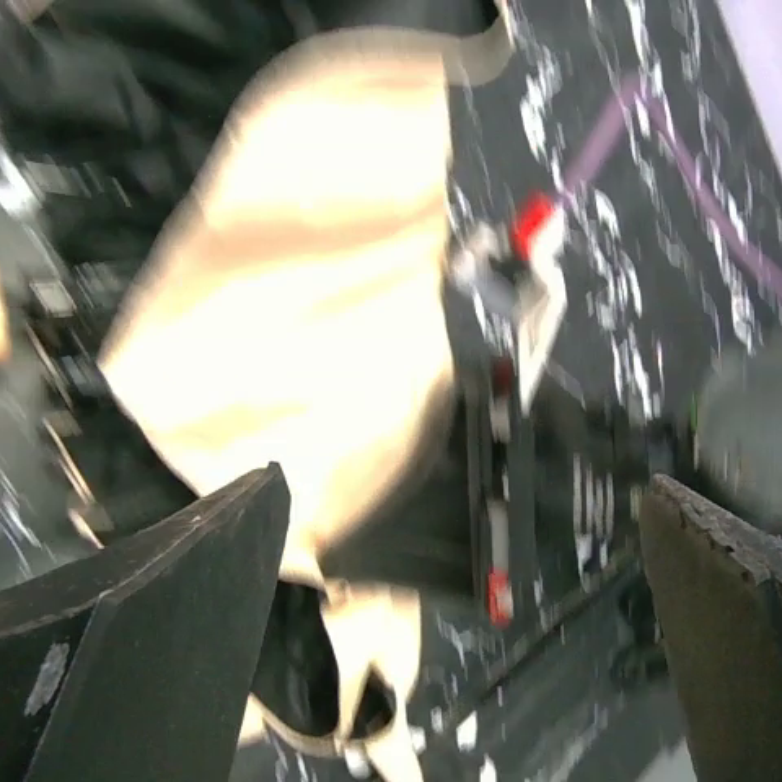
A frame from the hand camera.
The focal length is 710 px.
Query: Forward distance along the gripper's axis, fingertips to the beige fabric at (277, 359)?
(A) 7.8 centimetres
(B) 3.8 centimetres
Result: (A)
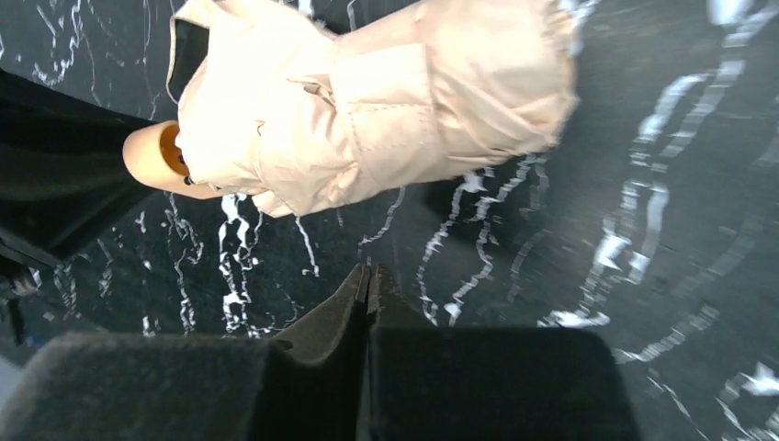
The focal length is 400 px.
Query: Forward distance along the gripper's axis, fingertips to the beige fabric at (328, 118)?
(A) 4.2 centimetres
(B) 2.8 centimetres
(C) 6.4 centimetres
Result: (B)
